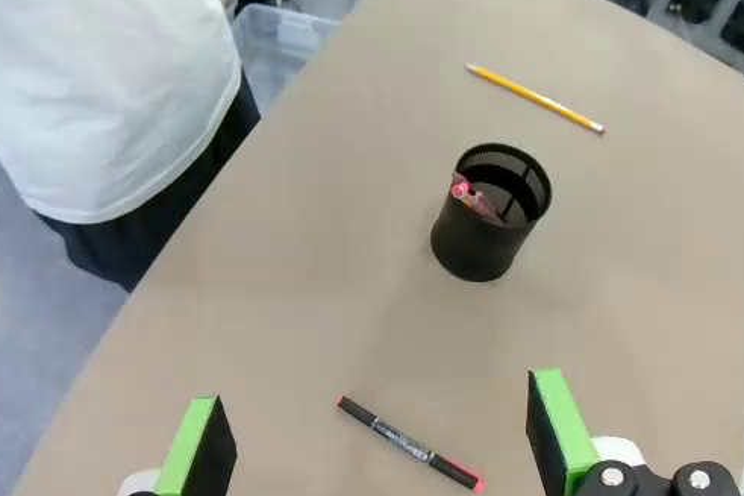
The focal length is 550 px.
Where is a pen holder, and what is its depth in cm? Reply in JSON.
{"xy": [476, 248], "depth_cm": 45.7}
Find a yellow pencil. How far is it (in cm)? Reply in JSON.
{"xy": [523, 91], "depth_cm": 61.8}
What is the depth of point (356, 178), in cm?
54.2
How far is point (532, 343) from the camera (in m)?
0.475
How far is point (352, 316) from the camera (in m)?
0.473
